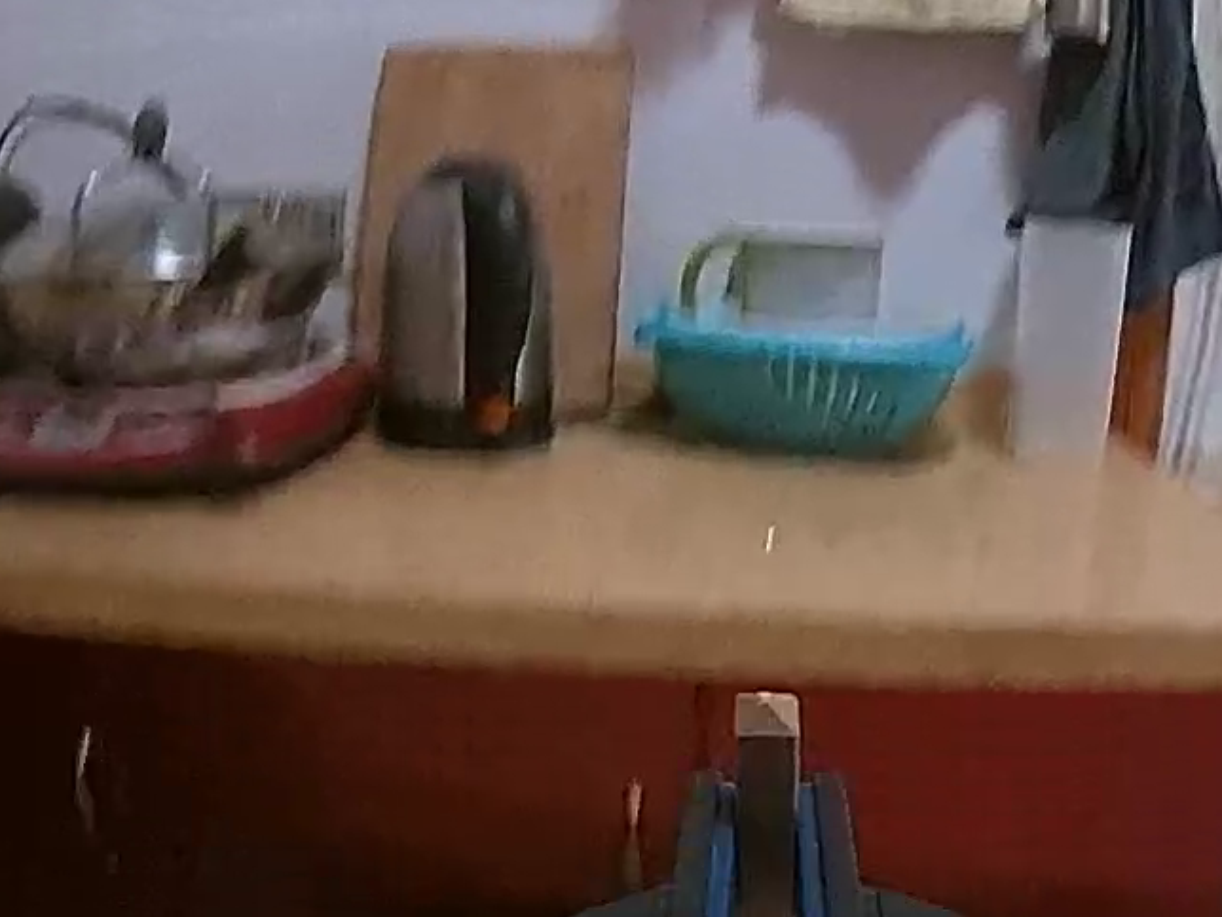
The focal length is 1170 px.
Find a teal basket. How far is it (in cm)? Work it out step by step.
Position in the image: (805, 390)
Endpoints: (658, 371), (943, 395)
Apparent span = sqrt((943 - 658)^2 + (395 - 371)^2) = 286 px
True span: about 22.8 cm
Distance = focal length * true span / apparent span = 1170 * 22.8 / 286 = 93.3 cm
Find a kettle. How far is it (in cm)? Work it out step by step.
Position in the image: (467, 270)
Endpoints: (463, 446), (475, 158)
Apparent span = sqrt((475 - 463)^2 + (446 - 158)^2) = 288 px
True span: about 22.3 cm
Distance = focal length * true span / apparent span = 1170 * 22.3 / 288 = 90.6 cm
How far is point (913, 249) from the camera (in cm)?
113.1
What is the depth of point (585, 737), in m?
0.65
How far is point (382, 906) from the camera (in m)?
0.68
